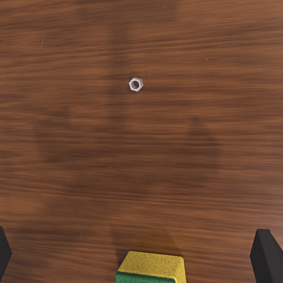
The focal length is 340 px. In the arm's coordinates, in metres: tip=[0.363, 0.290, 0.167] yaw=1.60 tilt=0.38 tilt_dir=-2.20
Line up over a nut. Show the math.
Nut: pixel (133, 86)
Spot straight below the gripper: (201, 122)
Offset right in the picture ~ -0.057 m
Offset up in the picture ~ 0.025 m
Picture right, in the arm's axes = (cos(yaw), sin(yaw)) = (cos(1.60), sin(1.60)) = (-0.029, 1.000)
Picture up, in the arm's axes = (-sin(yaw), cos(yaw)) = (-1.000, -0.029)
Move = offset right * picture right + offset up * picture up = -0.057 * (-0.029, 1.000) + 0.025 * (-1.000, -0.029) = (-0.023, -0.058) m
New position = tip + move = (0.363, 0.290) + (-0.023, -0.058) = (0.340, 0.232) m
Distance to move = sqrt((-0.023)**2 + (-0.058)**2) = 0.062 m
Lined up to begin with (within 0.02 m)? 0.062 >= 0.02, so no
